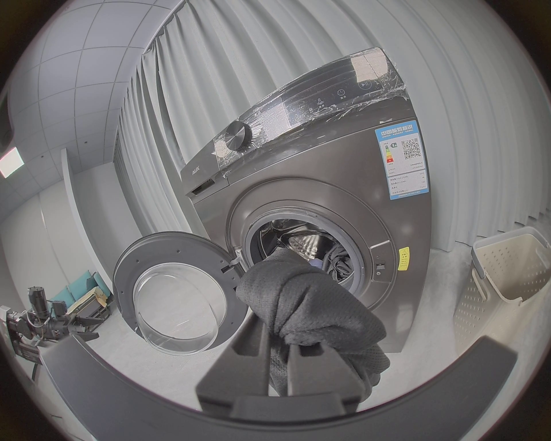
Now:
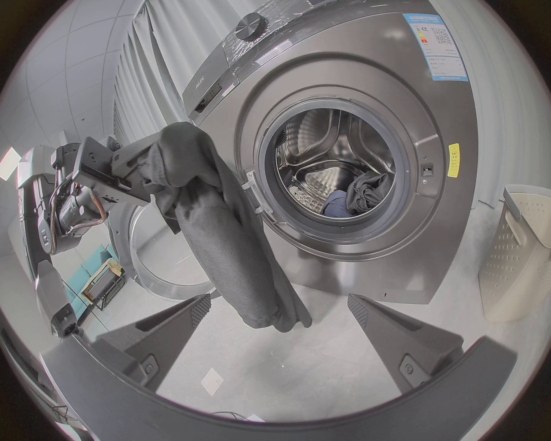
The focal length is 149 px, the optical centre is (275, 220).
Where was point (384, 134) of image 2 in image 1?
[343, 242]
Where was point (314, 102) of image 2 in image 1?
[288, 214]
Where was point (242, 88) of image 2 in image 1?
[231, 190]
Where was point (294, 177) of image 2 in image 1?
[279, 240]
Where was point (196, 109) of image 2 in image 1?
[193, 192]
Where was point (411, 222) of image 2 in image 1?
[370, 299]
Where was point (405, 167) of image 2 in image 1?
[360, 265]
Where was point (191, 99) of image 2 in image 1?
[188, 180]
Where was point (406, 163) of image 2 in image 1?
[361, 262]
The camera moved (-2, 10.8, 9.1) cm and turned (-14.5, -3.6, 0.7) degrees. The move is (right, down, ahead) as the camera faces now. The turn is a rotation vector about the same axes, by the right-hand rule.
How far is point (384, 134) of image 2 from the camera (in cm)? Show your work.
In image 1: (343, 242)
Lens distortion: too large to triangulate
Depth by eye: about 18.3 cm
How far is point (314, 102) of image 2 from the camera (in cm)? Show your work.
In image 1: (288, 214)
Lens distortion: too large to triangulate
Depth by eye: about 20.7 cm
